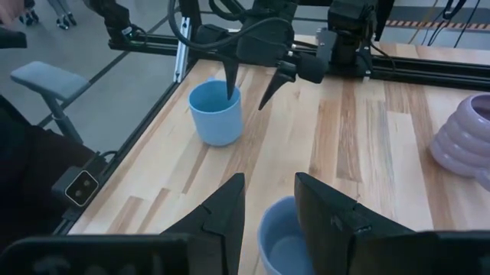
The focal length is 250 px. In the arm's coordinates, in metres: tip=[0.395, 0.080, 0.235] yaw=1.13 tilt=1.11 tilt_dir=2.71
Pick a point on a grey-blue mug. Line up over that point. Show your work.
Grey-blue mug: at (283, 237)
Going straight down, the gripper lands: below the picture
Error right in the picture ≈ 0.035 m
Error up in the picture ≈ 0.067 m
Picture right, in the arm's axes = (cos(yaw), sin(yaw)) = (cos(1.13), sin(1.13)) = (0.427, 0.904)
Picture up, in the arm's axes = (-sin(yaw), cos(yaw)) = (-0.904, 0.427)
Move = error right × picture right + error up × picture up = 0.035 × (0.427, 0.904) + 0.067 × (-0.904, 0.427) = (-0.046, 0.060) m
Goal = tip + move = (0.395, 0.080) + (-0.046, 0.060) = (0.349, 0.140) m
Length of the move = √((-0.046)² + 0.060²) = 0.076 m
Lined up before the move (within 0.02 m)? 0.076 ≥ 0.02, so no
